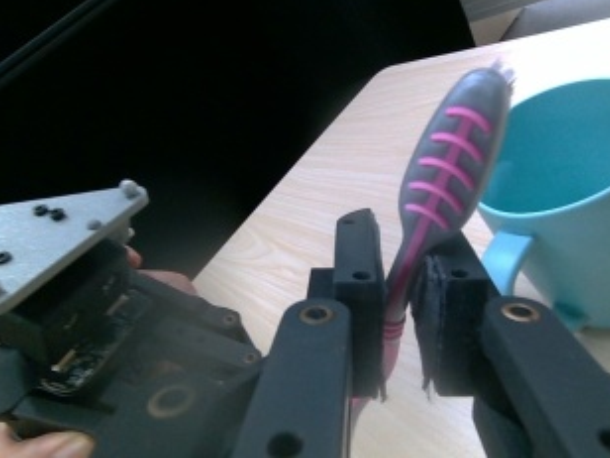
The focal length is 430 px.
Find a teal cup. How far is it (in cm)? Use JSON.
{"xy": [581, 207], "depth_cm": 15.6}
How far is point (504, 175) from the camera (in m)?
0.234
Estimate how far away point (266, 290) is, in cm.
43.7
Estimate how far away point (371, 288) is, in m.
0.079
